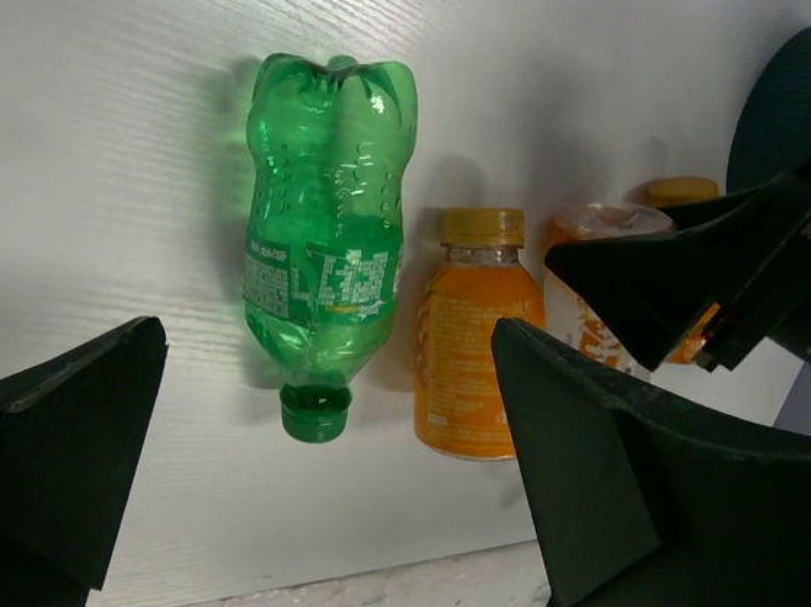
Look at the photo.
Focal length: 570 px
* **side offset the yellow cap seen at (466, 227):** 61 millimeters right
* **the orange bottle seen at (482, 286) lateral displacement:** 67 millimeters right
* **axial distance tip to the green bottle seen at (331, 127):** 74 millimeters
